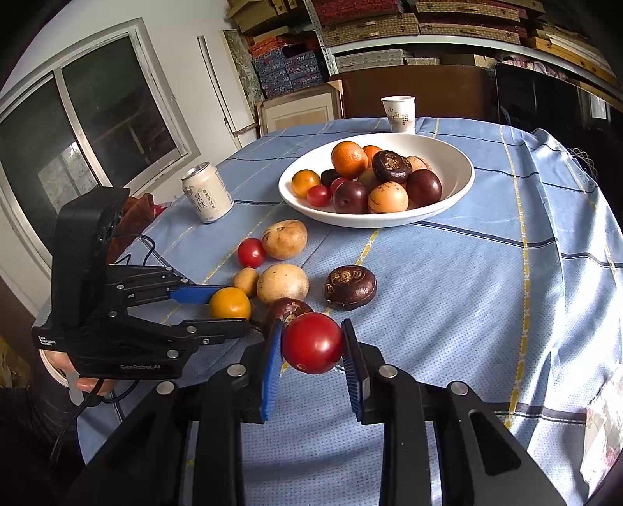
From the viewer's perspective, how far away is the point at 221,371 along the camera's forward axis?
0.08 m

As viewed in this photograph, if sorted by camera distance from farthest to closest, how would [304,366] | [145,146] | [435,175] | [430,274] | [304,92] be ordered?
1. [304,92]
2. [145,146]
3. [435,175]
4. [430,274]
5. [304,366]

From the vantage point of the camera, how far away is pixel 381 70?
0.93m

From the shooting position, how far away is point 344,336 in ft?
0.36

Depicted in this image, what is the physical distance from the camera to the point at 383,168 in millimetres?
221

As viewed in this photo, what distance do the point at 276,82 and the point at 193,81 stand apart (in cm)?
58.7

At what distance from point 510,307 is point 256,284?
0.728 ft

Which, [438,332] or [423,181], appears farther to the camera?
[423,181]

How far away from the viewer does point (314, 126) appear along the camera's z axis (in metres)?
0.63

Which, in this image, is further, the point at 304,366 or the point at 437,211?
the point at 437,211

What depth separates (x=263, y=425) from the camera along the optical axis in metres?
0.13

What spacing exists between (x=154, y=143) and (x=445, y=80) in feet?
5.44

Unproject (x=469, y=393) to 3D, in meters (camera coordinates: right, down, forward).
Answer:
(0.054, 0.044, 0.061)

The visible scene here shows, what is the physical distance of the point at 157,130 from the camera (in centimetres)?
106.9

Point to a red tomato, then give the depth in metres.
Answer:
[312, 343], 0.105 metres

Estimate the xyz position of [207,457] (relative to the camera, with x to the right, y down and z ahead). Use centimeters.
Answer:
(-2.6, 4.7, 4.0)

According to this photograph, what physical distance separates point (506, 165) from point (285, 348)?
41.8 centimetres

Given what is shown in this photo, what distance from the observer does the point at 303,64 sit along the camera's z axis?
3.753 feet
